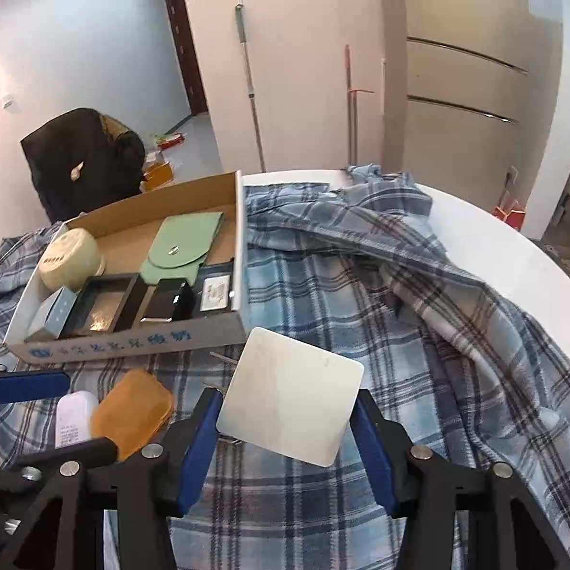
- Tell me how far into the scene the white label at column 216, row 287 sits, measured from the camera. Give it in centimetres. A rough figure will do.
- About 22 centimetres.
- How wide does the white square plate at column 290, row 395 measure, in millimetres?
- I'd say 48 millimetres.
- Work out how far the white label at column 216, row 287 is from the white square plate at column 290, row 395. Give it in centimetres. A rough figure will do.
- roughly 13 centimetres
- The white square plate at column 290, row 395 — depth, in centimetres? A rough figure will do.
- Estimated at 11 centimetres.
